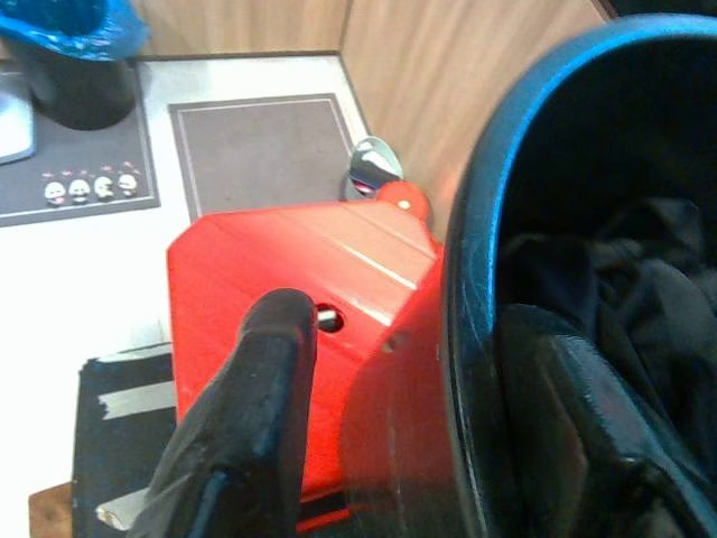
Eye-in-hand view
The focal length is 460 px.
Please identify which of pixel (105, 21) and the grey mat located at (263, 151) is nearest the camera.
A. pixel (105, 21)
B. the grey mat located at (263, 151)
A. pixel (105, 21)
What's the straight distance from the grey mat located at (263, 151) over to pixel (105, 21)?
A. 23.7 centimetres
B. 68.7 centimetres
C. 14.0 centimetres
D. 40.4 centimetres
D. 40.4 centimetres
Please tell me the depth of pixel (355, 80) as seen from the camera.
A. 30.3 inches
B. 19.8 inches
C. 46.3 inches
C. 46.3 inches
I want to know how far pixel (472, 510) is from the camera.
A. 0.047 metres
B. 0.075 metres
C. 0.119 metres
B. 0.075 metres
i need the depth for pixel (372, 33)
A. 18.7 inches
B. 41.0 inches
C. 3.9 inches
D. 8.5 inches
B. 41.0 inches
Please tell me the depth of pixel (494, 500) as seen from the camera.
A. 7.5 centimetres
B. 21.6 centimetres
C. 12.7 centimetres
A. 7.5 centimetres
